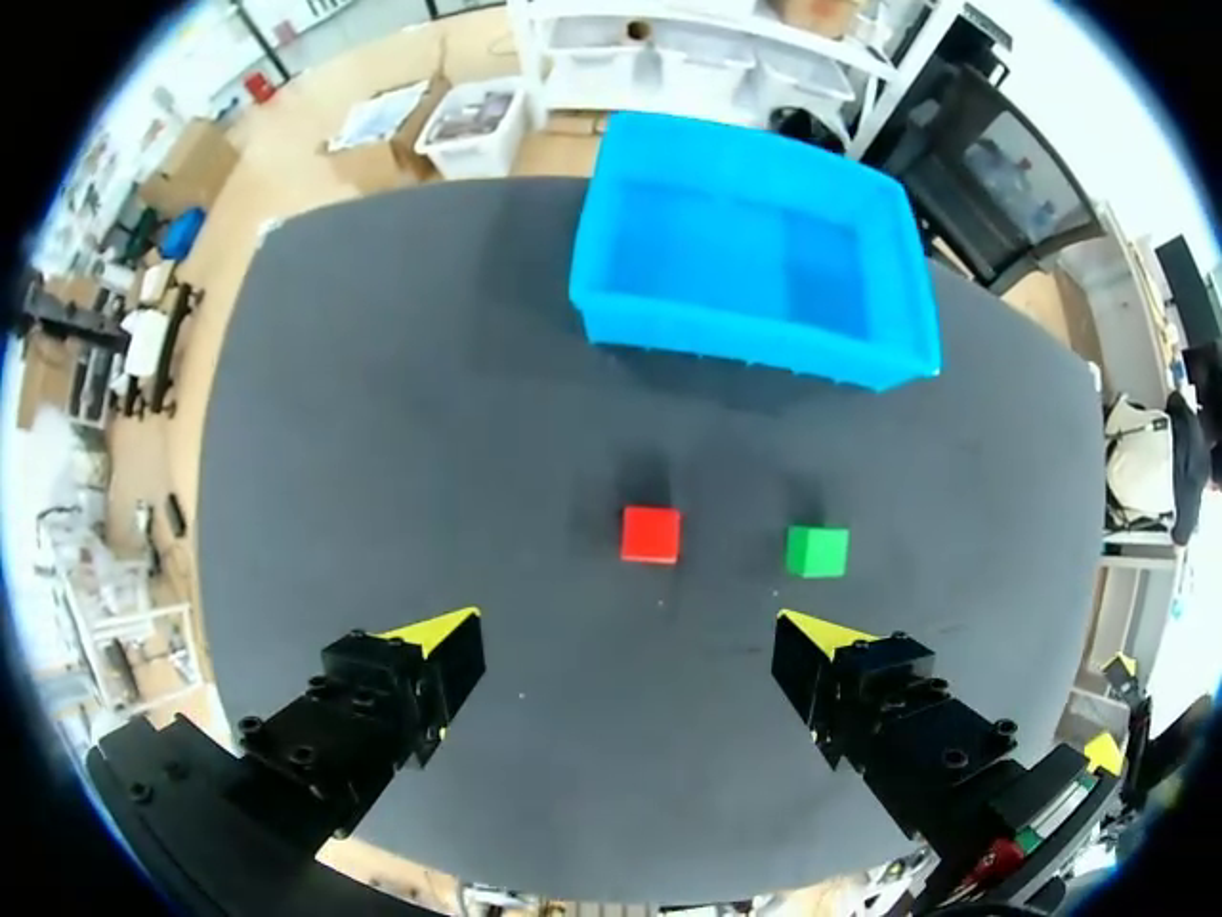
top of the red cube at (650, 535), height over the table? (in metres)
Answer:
It reaches 0.028 meters.
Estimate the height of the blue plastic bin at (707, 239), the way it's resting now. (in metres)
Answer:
It stands 0.069 meters high.
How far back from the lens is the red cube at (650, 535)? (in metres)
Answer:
It's 0.221 meters away.
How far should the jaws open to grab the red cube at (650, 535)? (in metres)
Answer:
Somewhere near 0.031 meters.
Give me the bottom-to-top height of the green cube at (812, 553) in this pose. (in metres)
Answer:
I'd say 0.028 meters.
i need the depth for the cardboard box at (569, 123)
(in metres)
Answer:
It's roughly 0.996 meters from the lens.
